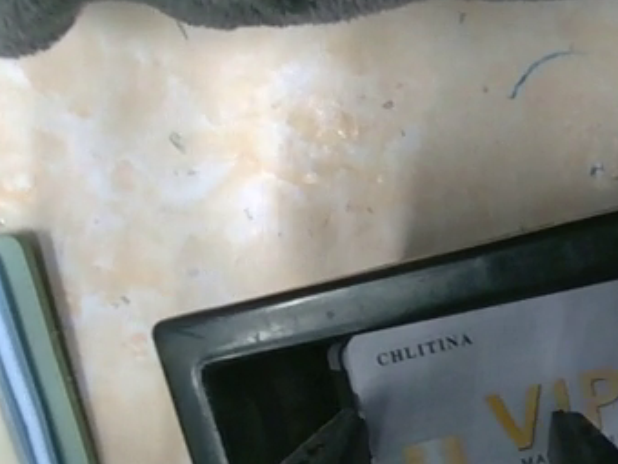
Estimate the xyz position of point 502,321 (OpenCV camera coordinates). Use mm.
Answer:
(34, 15, 134)

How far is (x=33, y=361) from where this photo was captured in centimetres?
28.1

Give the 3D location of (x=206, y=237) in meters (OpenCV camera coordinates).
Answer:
(-0.029, 0.002, 0.244)

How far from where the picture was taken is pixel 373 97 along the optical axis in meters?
0.211

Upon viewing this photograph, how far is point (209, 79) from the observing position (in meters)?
0.236

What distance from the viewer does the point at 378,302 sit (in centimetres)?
13.8

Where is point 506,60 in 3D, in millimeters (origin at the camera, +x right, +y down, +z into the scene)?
(48, -42, 191)

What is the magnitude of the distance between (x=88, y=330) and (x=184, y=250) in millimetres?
50

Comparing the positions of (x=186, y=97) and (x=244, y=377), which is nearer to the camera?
(x=244, y=377)

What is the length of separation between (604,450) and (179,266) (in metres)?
0.164

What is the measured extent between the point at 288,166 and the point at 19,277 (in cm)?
10.6

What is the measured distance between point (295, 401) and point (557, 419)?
0.053 meters

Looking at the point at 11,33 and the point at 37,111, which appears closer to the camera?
the point at 11,33

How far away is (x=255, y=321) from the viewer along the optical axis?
144 millimetres

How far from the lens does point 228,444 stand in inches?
5.88

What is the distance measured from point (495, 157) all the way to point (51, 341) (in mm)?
161

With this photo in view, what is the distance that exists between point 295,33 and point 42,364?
14.1cm

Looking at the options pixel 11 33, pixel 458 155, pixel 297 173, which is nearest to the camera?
pixel 11 33

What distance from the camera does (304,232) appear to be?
0.227 meters

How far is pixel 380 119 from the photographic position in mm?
210

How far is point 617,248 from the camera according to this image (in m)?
0.124

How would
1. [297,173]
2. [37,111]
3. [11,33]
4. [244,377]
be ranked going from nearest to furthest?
[11,33] < [244,377] < [297,173] < [37,111]
